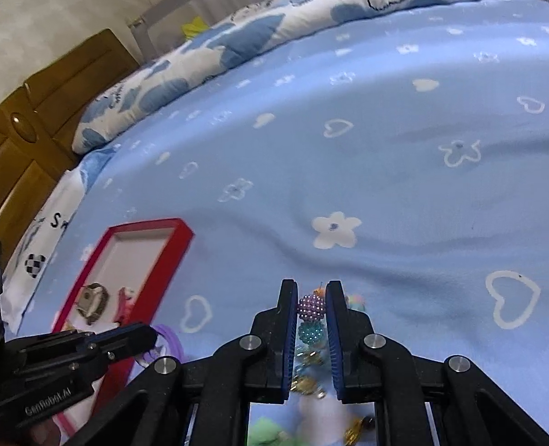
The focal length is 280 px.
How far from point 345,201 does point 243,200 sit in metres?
0.12

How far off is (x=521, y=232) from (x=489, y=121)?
0.463 feet

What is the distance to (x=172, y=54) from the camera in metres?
0.92

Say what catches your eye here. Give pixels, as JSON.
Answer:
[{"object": "multicoloured bead bracelet", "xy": [311, 319]}]

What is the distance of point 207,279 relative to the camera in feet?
0.85

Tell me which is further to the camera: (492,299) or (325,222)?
(325,222)

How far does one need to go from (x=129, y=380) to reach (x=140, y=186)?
1.250 ft

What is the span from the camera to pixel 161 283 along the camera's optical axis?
0.27 m

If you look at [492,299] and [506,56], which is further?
[506,56]

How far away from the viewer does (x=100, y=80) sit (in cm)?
117.5

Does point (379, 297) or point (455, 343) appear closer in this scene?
point (455, 343)

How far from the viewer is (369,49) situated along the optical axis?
1.467 feet

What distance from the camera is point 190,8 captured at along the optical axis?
3.877 ft

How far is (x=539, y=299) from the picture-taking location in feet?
0.35

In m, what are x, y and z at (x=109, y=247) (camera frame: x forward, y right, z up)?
(0.409, -0.278, -0.041)

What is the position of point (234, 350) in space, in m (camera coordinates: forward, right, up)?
(0.072, -0.012, -0.036)

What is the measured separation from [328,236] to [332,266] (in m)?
0.03

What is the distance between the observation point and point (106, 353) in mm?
137
